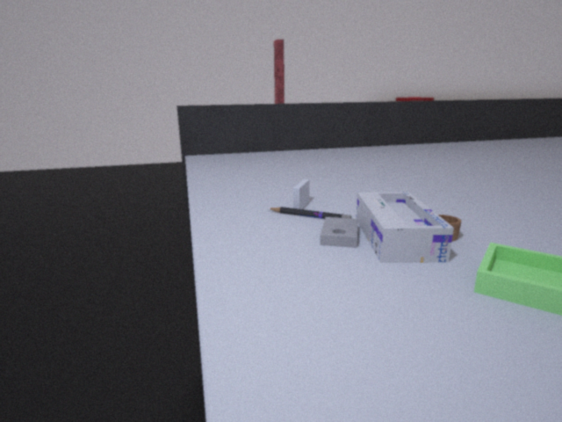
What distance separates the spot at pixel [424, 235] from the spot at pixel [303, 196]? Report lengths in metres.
0.21 metres
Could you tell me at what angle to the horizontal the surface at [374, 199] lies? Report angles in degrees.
0 deg
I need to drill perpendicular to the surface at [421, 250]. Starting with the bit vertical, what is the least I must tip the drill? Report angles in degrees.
90 deg
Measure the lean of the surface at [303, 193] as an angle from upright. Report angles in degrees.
0 deg
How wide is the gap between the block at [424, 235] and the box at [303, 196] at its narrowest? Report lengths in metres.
0.08 metres
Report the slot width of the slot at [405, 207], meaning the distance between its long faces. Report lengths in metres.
0.03 metres
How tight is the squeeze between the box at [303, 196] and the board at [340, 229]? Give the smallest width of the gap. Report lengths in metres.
0.06 metres
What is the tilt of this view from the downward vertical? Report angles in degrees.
72 deg
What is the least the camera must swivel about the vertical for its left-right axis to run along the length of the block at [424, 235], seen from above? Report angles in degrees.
90 deg
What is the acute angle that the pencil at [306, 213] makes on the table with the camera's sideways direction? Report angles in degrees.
24 deg
